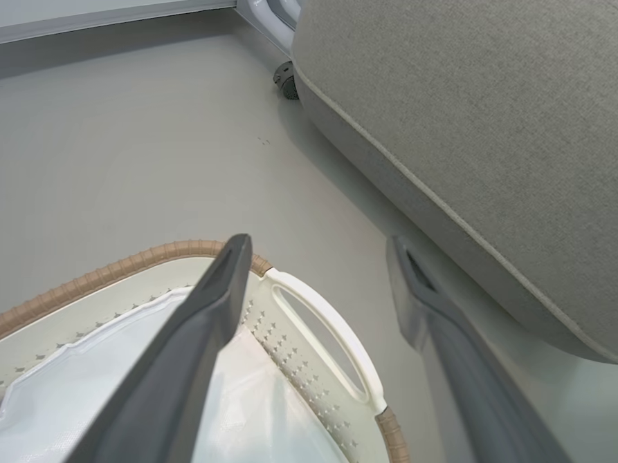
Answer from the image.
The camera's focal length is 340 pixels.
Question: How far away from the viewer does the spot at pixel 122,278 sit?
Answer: 8.5 inches

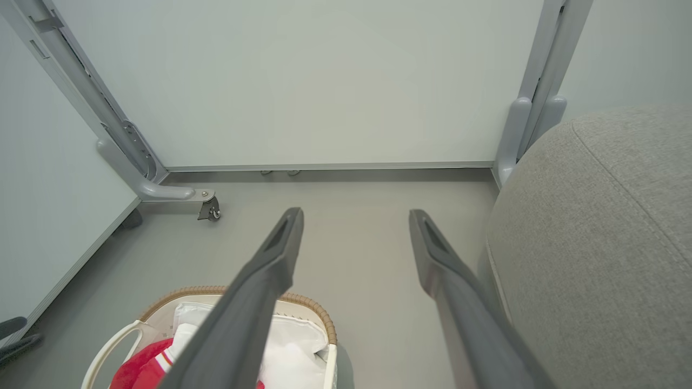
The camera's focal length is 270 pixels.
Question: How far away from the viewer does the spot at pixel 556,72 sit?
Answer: 19.5 inches

